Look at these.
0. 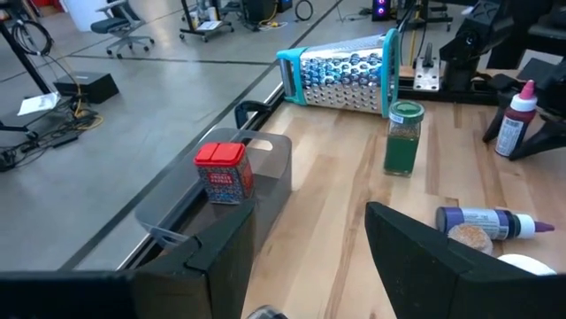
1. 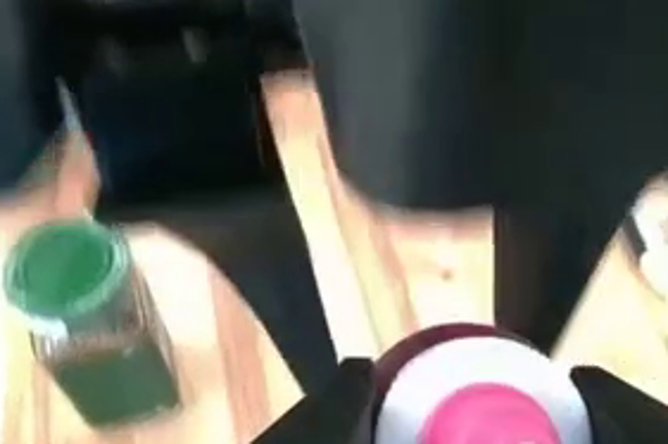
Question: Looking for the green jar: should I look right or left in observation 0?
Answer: Right

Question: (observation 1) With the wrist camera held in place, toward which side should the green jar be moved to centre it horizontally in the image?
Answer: Right

